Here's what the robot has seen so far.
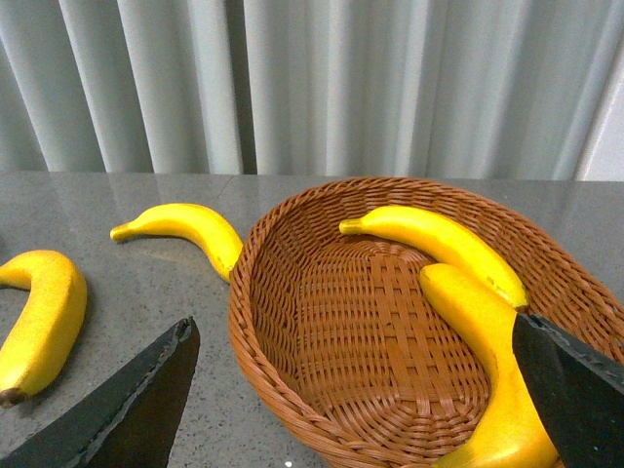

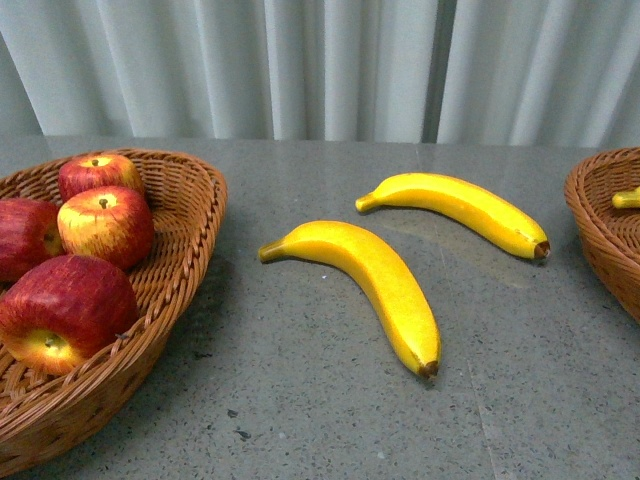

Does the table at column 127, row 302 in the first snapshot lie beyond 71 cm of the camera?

no

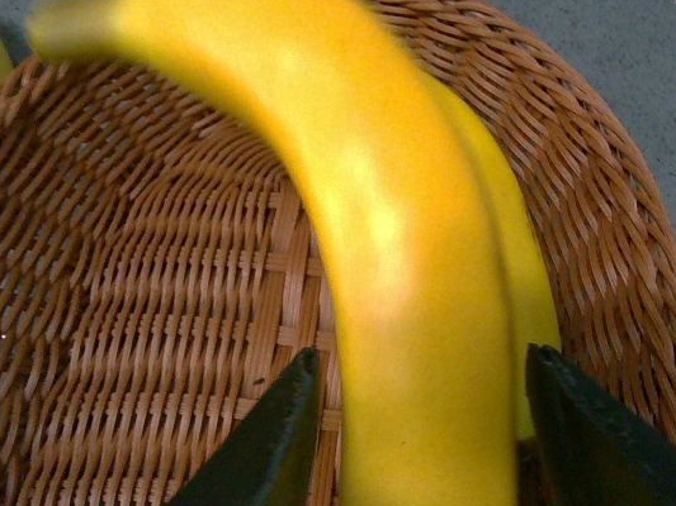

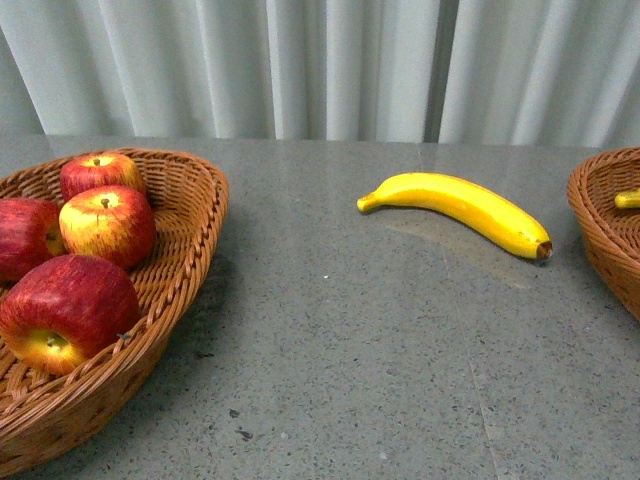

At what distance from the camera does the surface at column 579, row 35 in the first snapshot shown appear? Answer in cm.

The z-distance from the camera to the surface at column 579, row 35 in the first snapshot shown is 52.7 cm.

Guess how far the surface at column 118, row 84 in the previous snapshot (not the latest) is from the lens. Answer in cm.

Relative to the camera, the surface at column 118, row 84 in the previous snapshot (not the latest) sits at a depth of 21.7 cm.

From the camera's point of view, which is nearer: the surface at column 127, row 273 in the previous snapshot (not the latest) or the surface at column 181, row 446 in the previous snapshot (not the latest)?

In the depth comparison of the surface at column 127, row 273 in the previous snapshot (not the latest) and the surface at column 181, row 446 in the previous snapshot (not the latest), the closer one is the surface at column 181, row 446 in the previous snapshot (not the latest).

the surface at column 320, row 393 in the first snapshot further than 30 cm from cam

no

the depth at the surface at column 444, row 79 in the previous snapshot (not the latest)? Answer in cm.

Along the camera's viewing axis, the surface at column 444, row 79 in the previous snapshot (not the latest) is 22.9 cm out.

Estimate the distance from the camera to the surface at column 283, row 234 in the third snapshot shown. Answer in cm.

The depth of the surface at column 283, row 234 in the third snapshot shown is 22.9 cm.

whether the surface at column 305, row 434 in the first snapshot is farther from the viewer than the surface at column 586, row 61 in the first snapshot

no

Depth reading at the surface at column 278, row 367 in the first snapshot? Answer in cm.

The range from the camera to the surface at column 278, row 367 in the first snapshot is 25.3 cm.

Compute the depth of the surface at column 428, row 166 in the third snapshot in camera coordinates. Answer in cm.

From where the picture was taken, the surface at column 428, row 166 in the third snapshot is about 10.5 cm away.

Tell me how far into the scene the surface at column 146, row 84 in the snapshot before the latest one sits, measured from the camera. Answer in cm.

The picture puts the surface at column 146, row 84 in the snapshot before the latest one at a depth of 22.6 cm.

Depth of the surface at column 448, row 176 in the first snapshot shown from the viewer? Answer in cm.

The estimated depth of the surface at column 448, row 176 in the first snapshot shown from the camera is 65.5 cm.

